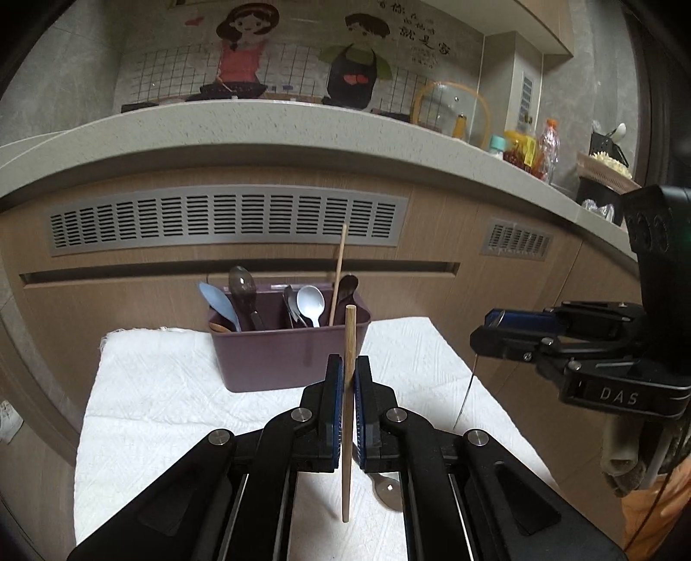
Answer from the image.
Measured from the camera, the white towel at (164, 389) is 0.274 m away.
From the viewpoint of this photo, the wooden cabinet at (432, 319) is 0.543 m away.
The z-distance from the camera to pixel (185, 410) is 0.259 m.
